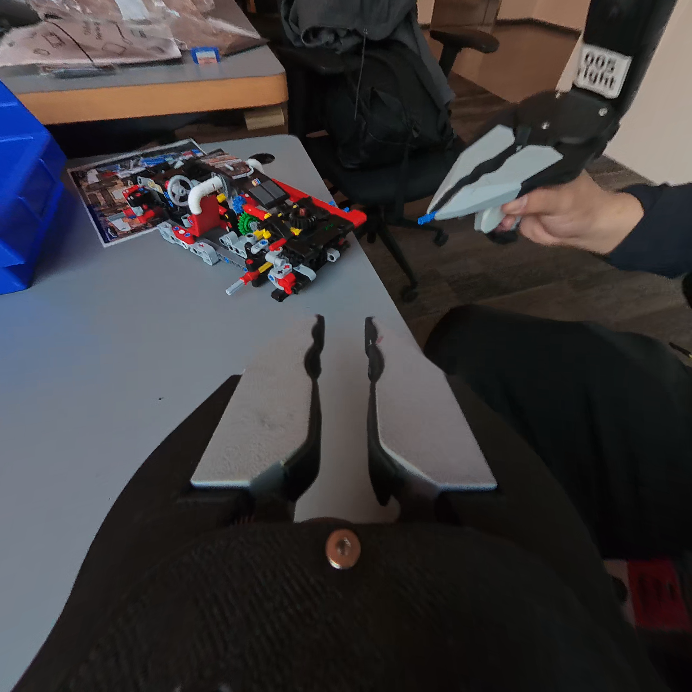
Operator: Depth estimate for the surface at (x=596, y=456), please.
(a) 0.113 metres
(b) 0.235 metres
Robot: (b) 0.235 metres
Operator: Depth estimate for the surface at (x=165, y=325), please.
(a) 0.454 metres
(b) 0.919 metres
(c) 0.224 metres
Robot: (c) 0.224 metres
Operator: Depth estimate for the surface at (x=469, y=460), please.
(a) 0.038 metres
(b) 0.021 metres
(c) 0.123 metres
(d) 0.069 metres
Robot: (d) 0.069 metres
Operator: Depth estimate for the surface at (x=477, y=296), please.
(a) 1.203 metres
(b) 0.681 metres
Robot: (a) 1.203 metres
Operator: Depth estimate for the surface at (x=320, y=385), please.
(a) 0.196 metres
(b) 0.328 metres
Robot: (a) 0.196 metres
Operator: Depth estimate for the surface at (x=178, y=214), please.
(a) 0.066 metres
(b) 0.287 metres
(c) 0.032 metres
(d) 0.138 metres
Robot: (b) 0.287 metres
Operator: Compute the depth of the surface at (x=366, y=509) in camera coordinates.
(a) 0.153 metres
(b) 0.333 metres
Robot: (a) 0.153 metres
